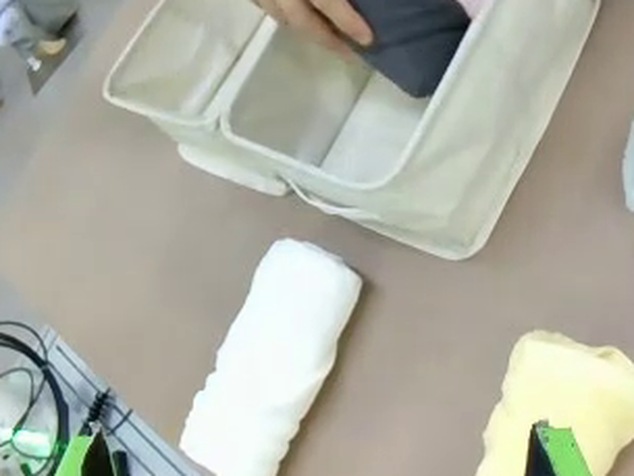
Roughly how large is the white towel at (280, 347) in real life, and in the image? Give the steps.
Physical size ~ 20.5 cm
Opposite edges: (219, 475), (325, 254)
Apparent size = sqrt((325 - 219)**2 + (475 - 254)**2) = 245 px
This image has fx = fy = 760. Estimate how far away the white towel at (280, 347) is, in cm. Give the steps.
Depth = focal length * physical size / apparent size = 760 * 20.5 / 245 = 63.6 cm
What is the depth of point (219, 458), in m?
0.603
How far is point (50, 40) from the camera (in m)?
3.379
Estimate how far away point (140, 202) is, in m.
0.914
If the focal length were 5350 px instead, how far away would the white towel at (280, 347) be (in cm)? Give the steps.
Depth = focal length * physical size / apparent size = 5350 * 20.5 / 245 = 447.7 cm
